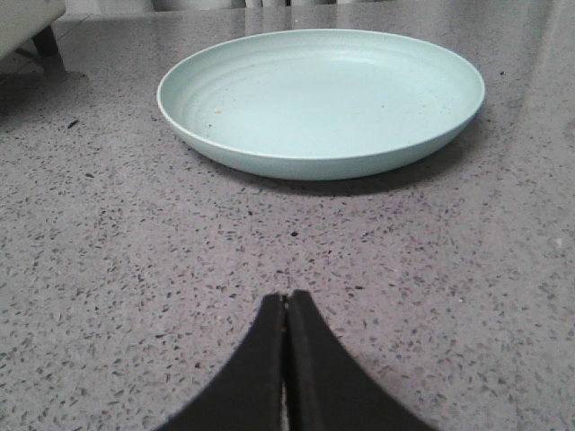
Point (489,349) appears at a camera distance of 0.154 meters.
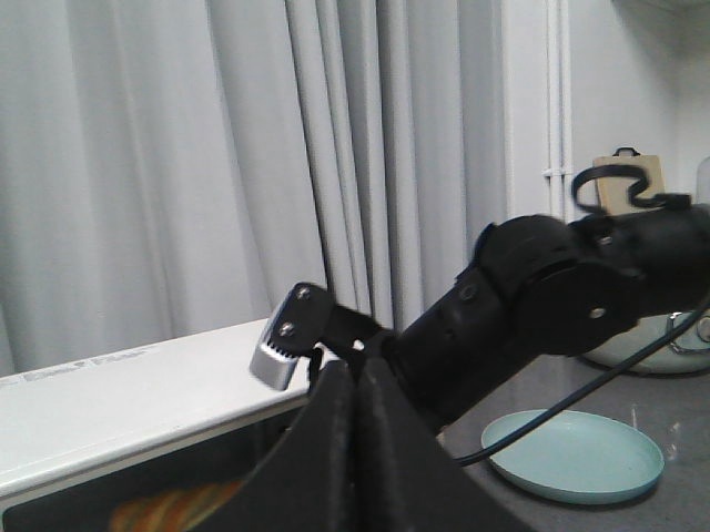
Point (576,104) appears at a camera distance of 1.140 meters.
